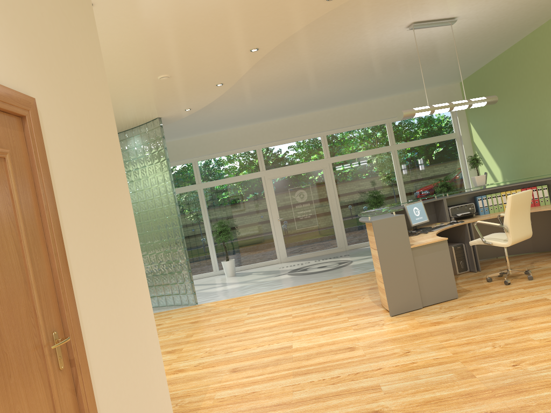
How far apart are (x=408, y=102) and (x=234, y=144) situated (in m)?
4.38

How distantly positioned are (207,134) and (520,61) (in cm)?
695

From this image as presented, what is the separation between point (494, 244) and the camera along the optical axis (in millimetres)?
5702

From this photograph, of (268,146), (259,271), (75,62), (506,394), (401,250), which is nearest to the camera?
(75,62)

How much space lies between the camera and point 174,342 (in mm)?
5999

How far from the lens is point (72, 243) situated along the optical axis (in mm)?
2200

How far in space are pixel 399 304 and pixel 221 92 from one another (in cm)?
423

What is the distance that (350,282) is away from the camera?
770 centimetres

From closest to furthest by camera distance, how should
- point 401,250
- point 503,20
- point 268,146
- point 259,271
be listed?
point 401,250, point 503,20, point 259,271, point 268,146

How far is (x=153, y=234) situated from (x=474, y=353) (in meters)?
6.36

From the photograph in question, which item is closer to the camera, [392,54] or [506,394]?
[506,394]

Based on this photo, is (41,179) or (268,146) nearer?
(41,179)

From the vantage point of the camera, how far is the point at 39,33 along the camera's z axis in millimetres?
2281

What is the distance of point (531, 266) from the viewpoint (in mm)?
6321

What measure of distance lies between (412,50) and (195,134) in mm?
5688

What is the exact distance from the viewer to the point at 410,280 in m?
5.31

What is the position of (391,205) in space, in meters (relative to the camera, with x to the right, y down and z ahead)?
(1.64, -0.02, 6.71)

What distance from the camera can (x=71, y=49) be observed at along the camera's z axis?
2.62 m

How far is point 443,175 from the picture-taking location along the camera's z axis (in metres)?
11.8

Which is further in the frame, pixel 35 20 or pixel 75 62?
pixel 75 62

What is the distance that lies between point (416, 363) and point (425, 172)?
28.4ft

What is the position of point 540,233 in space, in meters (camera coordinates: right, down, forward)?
(3.92, 0.40, 7.06)

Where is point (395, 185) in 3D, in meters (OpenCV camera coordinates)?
(2.98, -0.51, 11.81)
